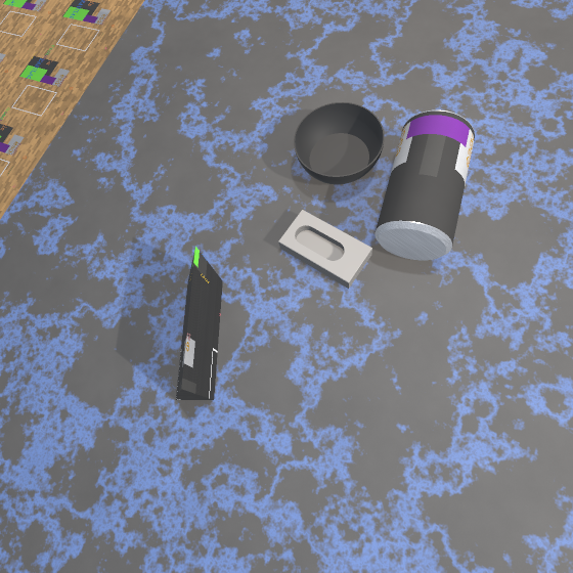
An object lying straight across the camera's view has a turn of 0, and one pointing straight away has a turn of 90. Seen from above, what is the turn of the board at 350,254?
about 35 degrees
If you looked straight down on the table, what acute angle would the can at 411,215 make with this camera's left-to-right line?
about 73 degrees
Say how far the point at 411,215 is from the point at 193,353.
about 21 cm
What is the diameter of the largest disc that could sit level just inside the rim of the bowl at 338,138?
about 8 cm
